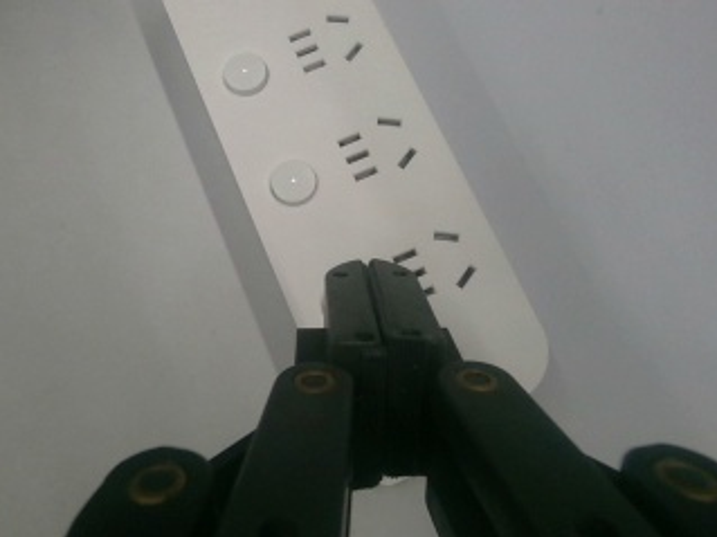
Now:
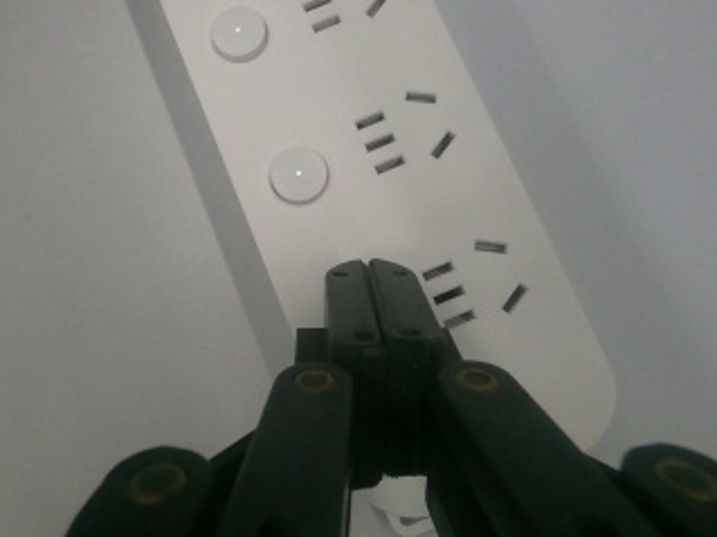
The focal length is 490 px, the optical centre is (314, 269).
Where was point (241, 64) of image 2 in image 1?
[247, 97]
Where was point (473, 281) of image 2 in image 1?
[433, 264]
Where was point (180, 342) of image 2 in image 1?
[193, 328]
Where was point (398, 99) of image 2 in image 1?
[372, 124]
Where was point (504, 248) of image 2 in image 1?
[457, 237]
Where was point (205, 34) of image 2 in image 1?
[218, 74]
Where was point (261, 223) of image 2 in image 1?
[263, 220]
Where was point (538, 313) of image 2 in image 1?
[485, 288]
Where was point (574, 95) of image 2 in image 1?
[516, 123]
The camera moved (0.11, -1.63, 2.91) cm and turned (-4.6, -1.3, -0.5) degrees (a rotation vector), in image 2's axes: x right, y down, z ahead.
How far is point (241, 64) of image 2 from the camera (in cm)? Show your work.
Same point in image 1: (247, 97)
Lens distortion: small
Without the rotation = (247, 97) rotated by (4.6, 1.3, 0.5) degrees = (258, 51)
Disparity in x = 258 − 241 = 17 px
Pixels from centre = 258 − 314 = -56 px
Depth = (focal length × move right − pixels from centre × move ahead) ÷ disparity = (490 × 0.11 − (-56) × 2.91) ÷ 17 = (53.9 − (-162.96)) ÷ 17 = 216.86 ÷ 17 = 12.8 cm
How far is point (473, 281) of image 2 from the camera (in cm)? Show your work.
Same point in image 1: (433, 264)
Lens distortion: small
Without the rotation = (433, 264) rotated by (4.6, 1.3, 0.5) degrees = (446, 225)
Disparity in y = 225 − 281 = -56 px
Pixels from centre = 225 − 269 = -44 px
Depth = (focal length × move down − pixels from centre × move ahead) ÷ disparity = (490 × (-1.63) − (-44) × 2.91) ÷ (-56) = (-798.7 − (-128.04)) ÷ (-56) = -670.66 ÷ (-56) = 12.0 cm
